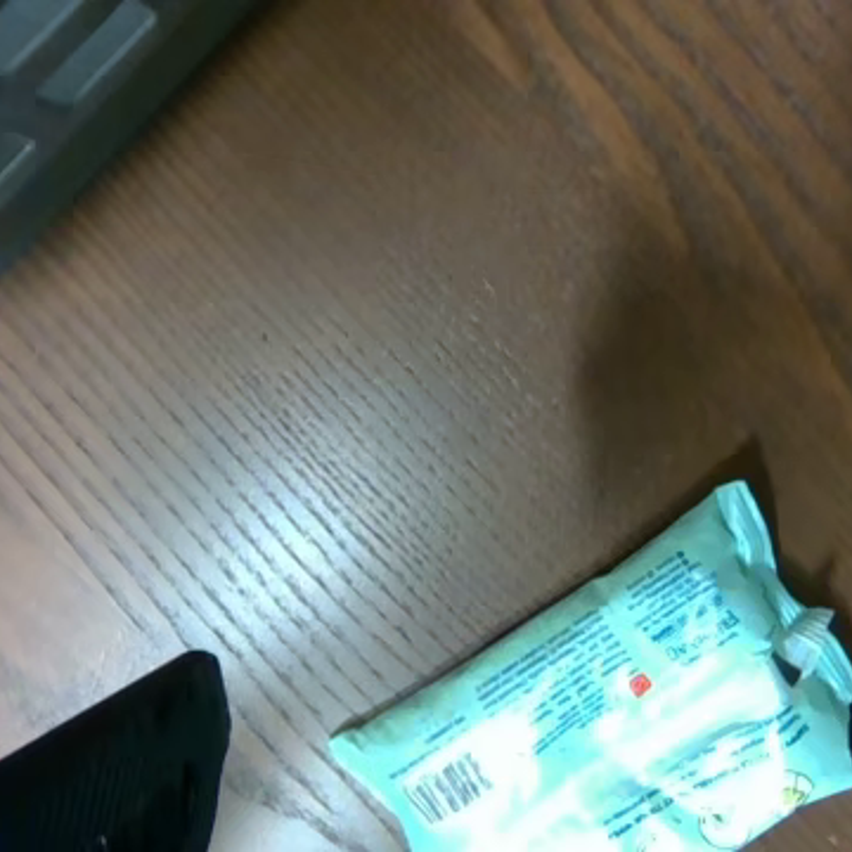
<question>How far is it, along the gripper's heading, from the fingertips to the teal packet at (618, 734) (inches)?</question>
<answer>2.8</answer>
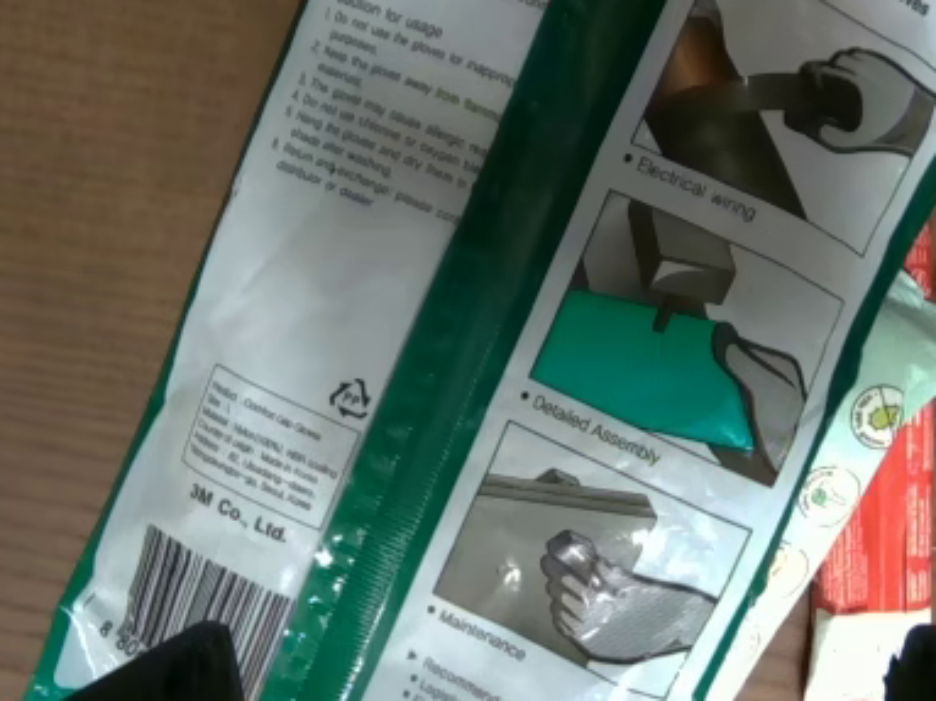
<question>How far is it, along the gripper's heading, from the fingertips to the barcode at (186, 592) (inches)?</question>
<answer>2.3</answer>
